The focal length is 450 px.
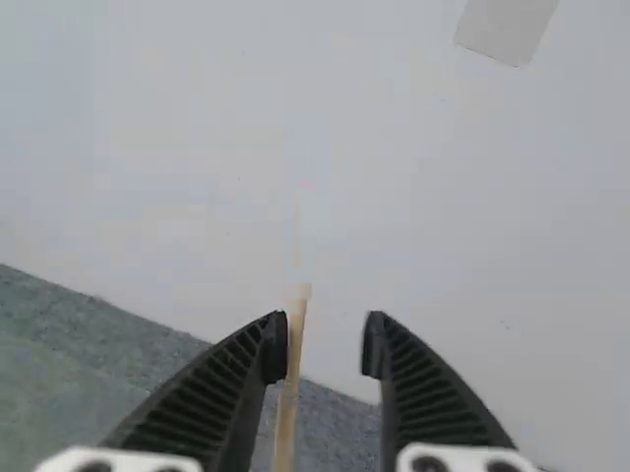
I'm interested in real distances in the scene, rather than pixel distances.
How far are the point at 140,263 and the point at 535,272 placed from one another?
0.356 m

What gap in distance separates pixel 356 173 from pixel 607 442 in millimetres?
326

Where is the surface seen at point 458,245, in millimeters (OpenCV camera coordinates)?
(121, 12, 363)

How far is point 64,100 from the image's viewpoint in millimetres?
397

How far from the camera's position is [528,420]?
0.404m

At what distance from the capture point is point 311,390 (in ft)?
1.353

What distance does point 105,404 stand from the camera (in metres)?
0.356

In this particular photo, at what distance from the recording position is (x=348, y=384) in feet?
1.417

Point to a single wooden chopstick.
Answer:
(292, 375)

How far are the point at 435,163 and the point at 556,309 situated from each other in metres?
0.155

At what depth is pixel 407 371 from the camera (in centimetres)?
9.9

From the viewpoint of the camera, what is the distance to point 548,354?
0.378m

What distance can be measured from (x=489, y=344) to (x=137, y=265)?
336 millimetres

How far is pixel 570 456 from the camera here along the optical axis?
1.336 feet

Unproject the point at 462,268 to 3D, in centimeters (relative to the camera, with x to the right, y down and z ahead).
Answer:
(12.6, 3.2, 36.9)
